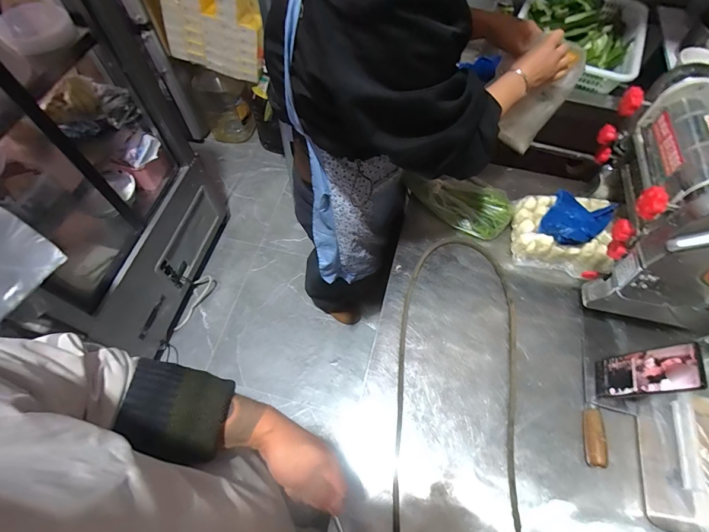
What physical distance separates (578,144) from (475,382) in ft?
2.72

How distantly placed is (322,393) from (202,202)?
0.94 m

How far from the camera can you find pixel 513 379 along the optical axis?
67.0 cm

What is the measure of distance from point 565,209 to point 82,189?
1301 millimetres

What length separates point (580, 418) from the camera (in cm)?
63.8

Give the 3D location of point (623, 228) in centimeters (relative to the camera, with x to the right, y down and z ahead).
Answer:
(42.0, -5.9, 55.6)

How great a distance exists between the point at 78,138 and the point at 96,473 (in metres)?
1.30

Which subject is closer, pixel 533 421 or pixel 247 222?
pixel 533 421

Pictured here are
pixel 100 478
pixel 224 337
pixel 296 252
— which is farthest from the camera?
pixel 296 252

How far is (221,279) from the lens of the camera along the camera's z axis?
1595 millimetres

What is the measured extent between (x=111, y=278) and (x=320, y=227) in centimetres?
78.4

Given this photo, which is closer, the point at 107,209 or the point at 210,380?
the point at 210,380

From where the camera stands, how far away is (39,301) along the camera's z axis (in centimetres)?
85.3

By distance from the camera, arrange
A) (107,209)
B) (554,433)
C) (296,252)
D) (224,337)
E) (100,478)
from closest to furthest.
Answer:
(100,478), (554,433), (107,209), (224,337), (296,252)

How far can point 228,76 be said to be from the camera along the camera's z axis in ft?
5.53

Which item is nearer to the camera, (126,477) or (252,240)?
(126,477)

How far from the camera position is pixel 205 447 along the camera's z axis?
0.40m

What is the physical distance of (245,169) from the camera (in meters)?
1.87

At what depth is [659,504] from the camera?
22.33 inches

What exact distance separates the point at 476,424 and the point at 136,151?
1342 millimetres

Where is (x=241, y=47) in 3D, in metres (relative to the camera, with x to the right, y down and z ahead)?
(-0.499, -0.963, 1.569)

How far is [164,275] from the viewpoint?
1367 millimetres

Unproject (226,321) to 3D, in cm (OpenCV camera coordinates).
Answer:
(-55.3, 24.0, 153.7)
